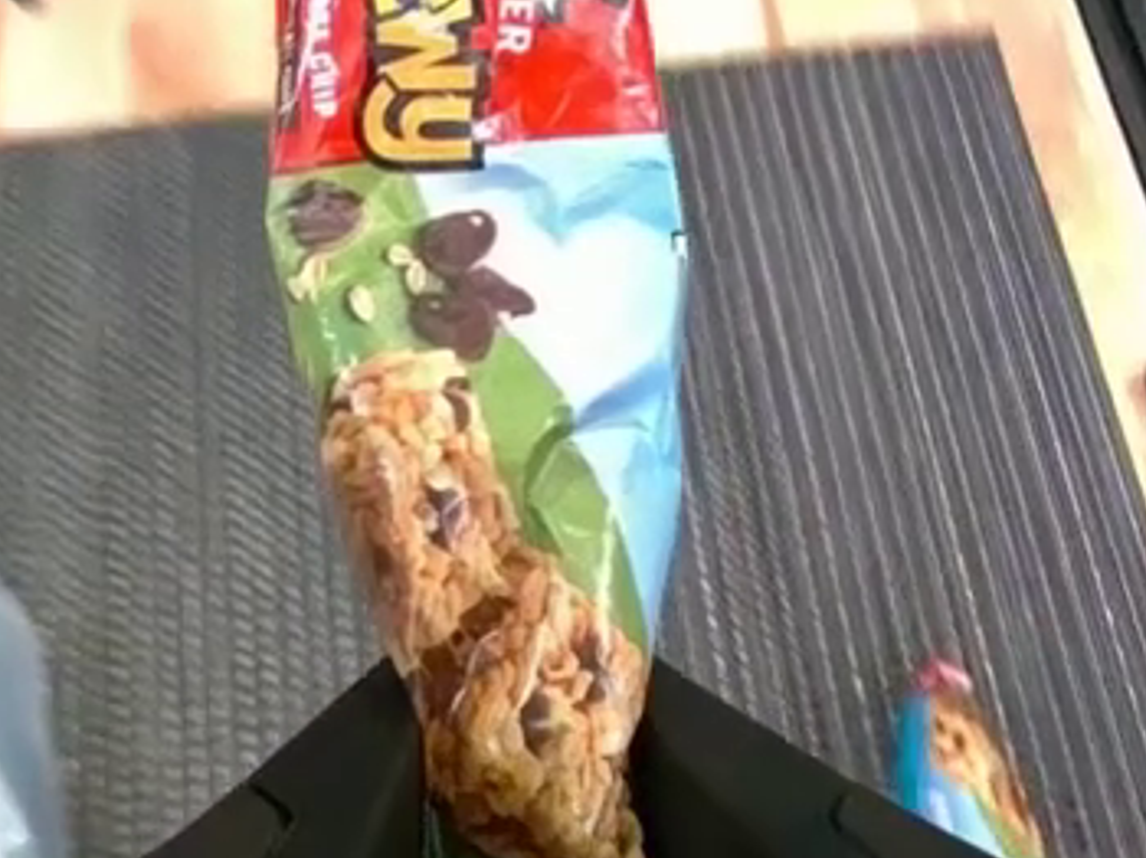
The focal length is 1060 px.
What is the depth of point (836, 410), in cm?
31.1
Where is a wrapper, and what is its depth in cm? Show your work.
Location: (473, 207)
Edges: (322, 425), (676, 425)
Size in the image = 676 - 322 = 354 px
Actual size ≈ 3.2 cm
Depth = focal length · actual size / size in the image = 1060 · 3.2 / 354 = 9.6 cm
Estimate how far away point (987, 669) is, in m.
0.286
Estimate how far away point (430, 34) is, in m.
0.100
